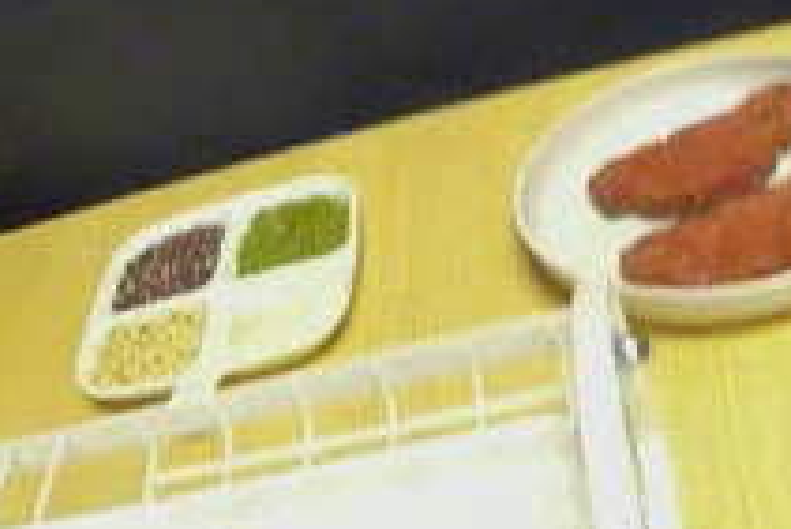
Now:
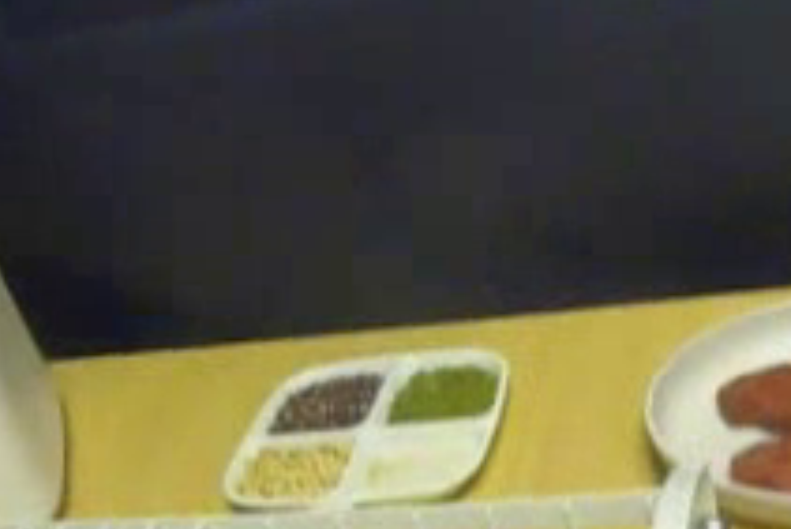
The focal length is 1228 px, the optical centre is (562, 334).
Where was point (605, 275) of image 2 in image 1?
[441, 76]
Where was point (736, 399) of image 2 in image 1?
[609, 188]
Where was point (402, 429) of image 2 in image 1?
[255, 279]
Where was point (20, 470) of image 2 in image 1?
out of view
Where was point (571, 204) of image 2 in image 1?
[385, 16]
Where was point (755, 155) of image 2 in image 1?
out of view
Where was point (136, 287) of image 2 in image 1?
out of view
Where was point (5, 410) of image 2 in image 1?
out of view
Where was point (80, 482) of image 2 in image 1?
out of view
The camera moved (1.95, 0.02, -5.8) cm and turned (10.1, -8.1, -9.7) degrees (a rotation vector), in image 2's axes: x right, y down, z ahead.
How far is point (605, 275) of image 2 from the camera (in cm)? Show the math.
In image 1: (441, 76)
Lens distortion: too large to triangulate
Depth: about 86.7 cm
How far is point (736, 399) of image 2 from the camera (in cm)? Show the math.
In image 1: (609, 188)
Lens distortion: too large to triangulate
Depth: about 64.4 cm
